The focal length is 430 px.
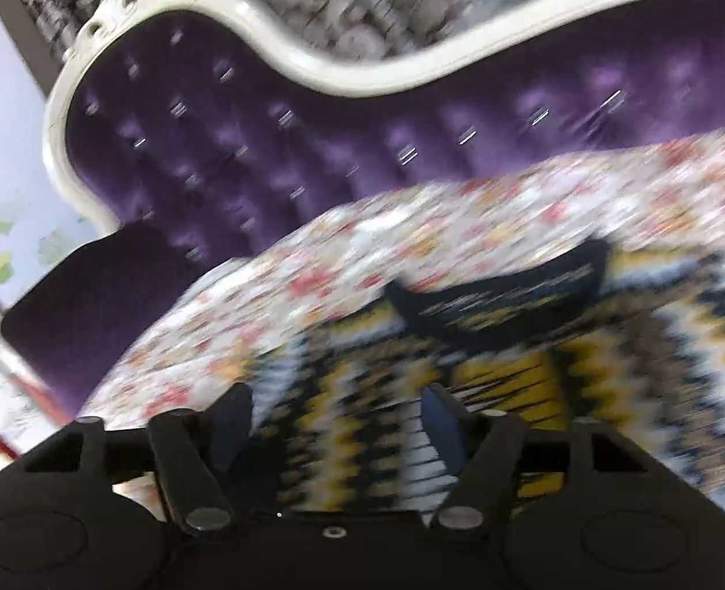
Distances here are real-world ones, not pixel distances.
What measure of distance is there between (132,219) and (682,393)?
29.18 inches

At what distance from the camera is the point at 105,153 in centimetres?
59.5

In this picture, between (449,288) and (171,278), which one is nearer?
(449,288)

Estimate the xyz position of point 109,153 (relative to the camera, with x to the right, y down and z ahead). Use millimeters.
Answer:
(-416, -237, 596)

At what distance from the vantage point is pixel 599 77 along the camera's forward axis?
1.171ft

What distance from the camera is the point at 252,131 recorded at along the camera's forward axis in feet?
1.946

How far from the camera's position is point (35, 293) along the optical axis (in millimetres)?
530

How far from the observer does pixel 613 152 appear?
0.378m

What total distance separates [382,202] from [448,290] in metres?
0.216

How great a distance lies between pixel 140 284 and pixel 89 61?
420mm

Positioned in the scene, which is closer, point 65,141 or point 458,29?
point 458,29

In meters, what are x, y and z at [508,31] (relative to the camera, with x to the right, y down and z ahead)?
(0.169, -0.294, 0.398)

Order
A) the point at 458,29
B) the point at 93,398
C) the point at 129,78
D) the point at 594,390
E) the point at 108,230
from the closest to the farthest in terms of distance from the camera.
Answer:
the point at 594,390, the point at 458,29, the point at 93,398, the point at 129,78, the point at 108,230

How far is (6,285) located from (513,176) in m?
0.870

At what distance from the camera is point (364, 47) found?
51.3 cm

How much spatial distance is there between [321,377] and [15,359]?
0.540 meters

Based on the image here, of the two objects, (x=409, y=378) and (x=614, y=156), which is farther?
(x=614, y=156)

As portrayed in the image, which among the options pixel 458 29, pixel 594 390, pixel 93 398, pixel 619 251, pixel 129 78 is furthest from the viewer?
pixel 129 78

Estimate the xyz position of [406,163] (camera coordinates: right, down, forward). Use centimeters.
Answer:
(5.8, -17.2, 54.3)

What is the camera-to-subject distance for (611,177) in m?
0.345

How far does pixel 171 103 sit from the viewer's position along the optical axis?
1.890 feet

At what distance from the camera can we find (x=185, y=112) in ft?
1.909

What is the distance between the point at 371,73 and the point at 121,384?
525 mm
